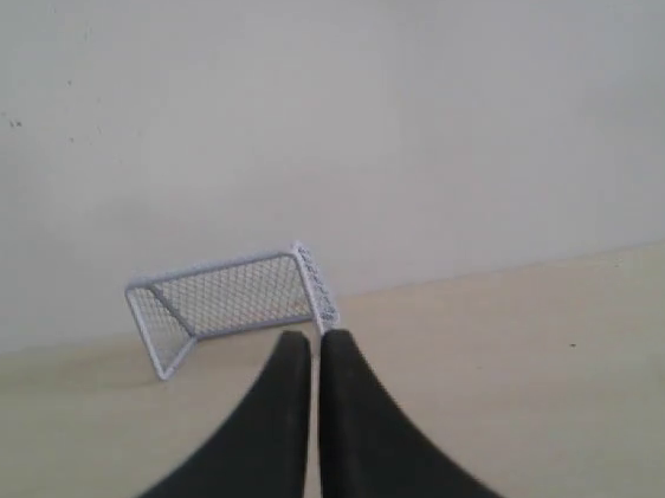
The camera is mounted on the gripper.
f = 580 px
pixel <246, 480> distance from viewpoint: 6.8 cm
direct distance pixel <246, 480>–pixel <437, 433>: 43.0 cm
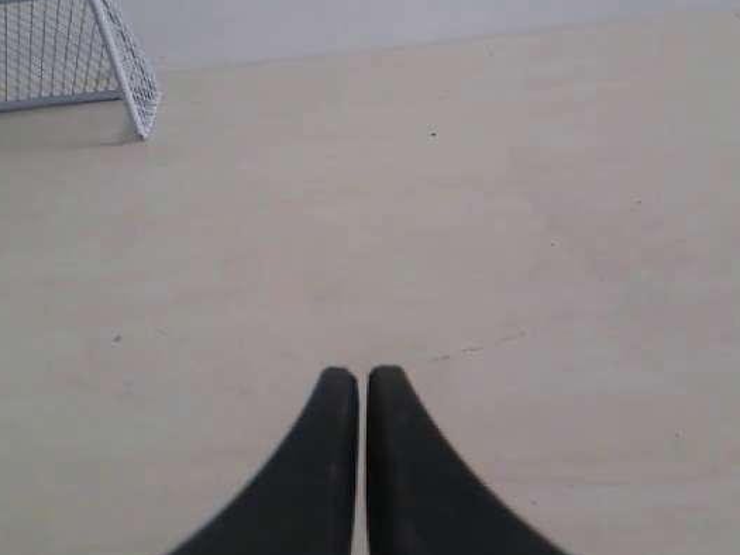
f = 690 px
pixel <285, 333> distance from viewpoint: 37.7 cm
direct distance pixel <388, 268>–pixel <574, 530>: 18.1 cm
